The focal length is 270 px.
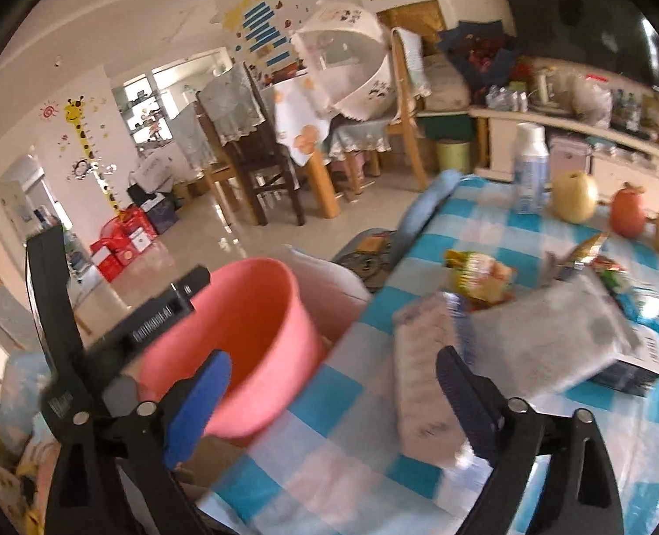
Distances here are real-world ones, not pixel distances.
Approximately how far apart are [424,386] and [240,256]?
144.7cm

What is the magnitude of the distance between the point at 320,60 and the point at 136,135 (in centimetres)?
330.2

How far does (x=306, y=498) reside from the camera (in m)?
0.146

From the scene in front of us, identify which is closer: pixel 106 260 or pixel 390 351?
pixel 390 351

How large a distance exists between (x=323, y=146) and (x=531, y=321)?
1.463 meters

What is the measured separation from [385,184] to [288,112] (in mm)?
778

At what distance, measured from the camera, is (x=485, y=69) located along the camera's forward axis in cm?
85.8

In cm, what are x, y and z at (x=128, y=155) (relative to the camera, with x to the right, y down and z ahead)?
(-232.7, -131.5, 227.6)

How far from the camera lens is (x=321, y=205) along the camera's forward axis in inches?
56.99

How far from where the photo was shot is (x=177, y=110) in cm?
339.1

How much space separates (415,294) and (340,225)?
1.133 m

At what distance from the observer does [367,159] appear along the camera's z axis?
1.760 meters

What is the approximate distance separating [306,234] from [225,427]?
1.270 metres

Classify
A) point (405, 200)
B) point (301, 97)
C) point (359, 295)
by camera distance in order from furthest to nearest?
point (405, 200), point (301, 97), point (359, 295)

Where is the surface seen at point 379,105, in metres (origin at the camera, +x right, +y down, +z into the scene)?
(0.242, -0.808, 1.154)

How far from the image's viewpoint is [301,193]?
1878 millimetres

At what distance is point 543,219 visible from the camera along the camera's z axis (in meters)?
0.302

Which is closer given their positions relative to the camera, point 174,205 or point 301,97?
point 301,97

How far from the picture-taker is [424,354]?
0.181 m

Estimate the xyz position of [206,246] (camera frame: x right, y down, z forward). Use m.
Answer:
(-0.892, -0.155, 1.806)

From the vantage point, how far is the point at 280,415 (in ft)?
0.691

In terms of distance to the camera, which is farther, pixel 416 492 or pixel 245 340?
pixel 245 340

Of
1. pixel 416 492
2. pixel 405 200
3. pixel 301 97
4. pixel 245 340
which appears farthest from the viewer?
pixel 405 200
